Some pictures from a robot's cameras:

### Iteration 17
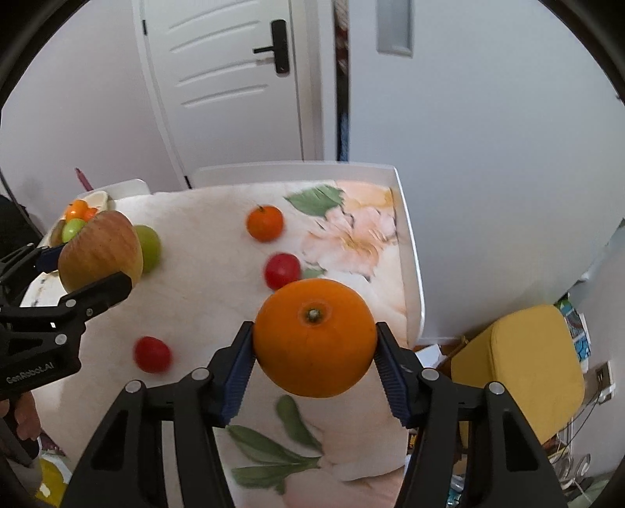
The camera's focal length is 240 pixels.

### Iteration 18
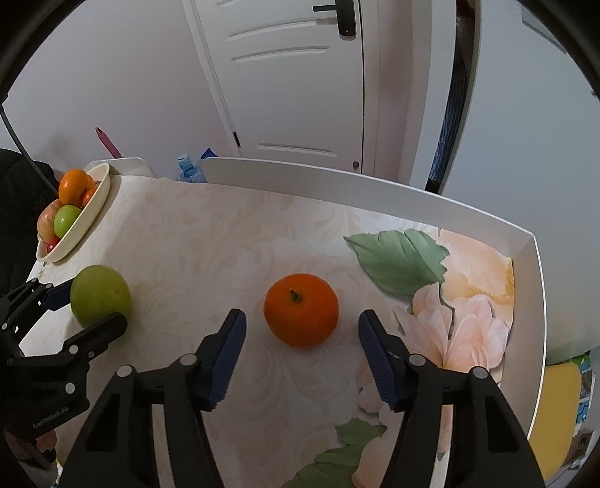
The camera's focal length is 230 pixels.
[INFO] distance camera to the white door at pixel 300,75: 30.4 in
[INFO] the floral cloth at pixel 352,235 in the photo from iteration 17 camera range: 9.3 in
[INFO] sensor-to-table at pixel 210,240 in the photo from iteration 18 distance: 6.6 in
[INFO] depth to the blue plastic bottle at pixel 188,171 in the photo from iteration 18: 32.8 in
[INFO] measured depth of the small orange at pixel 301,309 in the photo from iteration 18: 4.1 in
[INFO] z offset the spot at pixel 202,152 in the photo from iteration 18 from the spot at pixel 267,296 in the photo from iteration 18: 39.0 in
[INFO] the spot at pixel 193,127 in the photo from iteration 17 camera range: 39.7 in
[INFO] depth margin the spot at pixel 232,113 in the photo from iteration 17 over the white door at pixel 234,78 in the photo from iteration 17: 5.7 in
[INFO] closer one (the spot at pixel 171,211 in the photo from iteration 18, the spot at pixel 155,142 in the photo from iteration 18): the spot at pixel 171,211 in the photo from iteration 18
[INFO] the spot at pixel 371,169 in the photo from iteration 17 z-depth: 10.1 in
